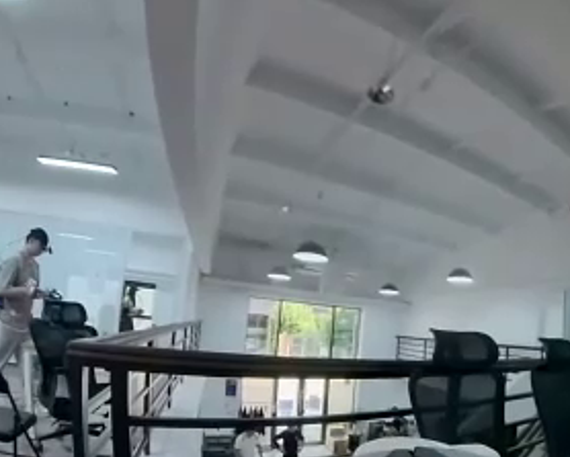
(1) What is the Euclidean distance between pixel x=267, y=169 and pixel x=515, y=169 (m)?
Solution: approximately 3.738 m
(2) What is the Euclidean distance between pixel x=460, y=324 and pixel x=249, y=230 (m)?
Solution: approximately 4.598 m
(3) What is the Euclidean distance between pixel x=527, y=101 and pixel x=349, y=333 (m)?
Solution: approximately 4.993 m
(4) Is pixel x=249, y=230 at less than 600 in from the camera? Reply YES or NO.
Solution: YES
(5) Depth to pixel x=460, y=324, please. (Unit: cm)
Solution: approximately 497.3 cm
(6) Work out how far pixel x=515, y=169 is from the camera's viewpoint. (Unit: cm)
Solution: approximately 368.3 cm
